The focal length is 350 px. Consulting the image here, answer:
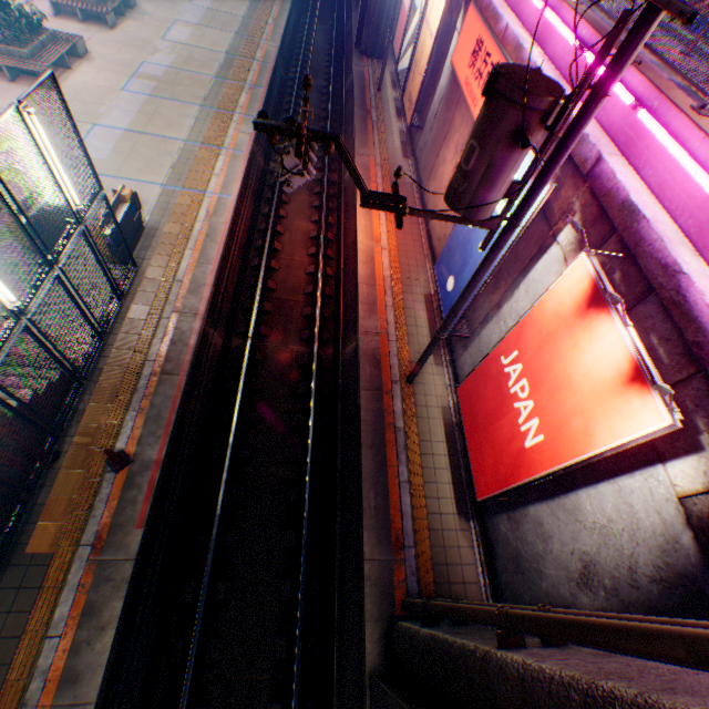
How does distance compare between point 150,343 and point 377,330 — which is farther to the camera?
point 377,330

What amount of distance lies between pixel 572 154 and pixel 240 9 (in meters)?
27.6

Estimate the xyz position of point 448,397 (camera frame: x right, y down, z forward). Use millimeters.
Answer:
(2665, 1214, 10094)

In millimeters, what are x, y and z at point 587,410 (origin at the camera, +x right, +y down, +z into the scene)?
(3135, 752, 4766)

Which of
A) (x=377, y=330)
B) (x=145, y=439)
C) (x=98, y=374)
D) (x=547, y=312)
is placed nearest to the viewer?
(x=547, y=312)

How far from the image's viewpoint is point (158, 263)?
10.7 meters

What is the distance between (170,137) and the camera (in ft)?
46.4

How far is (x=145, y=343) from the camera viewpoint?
9203 mm

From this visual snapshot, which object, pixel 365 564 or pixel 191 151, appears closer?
pixel 365 564

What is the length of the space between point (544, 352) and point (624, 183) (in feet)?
8.71

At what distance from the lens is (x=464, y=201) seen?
16.4 feet

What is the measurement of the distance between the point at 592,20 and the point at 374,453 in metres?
10.2

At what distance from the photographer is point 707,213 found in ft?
14.6

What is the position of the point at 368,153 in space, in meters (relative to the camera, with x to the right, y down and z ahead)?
(0.64, -9.31, 16.42)

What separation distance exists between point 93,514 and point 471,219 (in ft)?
28.9

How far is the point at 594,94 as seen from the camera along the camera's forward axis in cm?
413

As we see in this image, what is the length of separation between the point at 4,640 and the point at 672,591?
9.91 metres

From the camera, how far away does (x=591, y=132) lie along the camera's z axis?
19.5 feet

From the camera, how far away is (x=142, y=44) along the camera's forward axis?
17875 millimetres

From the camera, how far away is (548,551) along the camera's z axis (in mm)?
6117

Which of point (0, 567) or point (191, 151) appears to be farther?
point (191, 151)

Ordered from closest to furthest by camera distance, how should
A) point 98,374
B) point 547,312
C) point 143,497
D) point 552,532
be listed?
point 547,312 → point 552,532 → point 143,497 → point 98,374

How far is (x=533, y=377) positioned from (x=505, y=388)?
80 centimetres
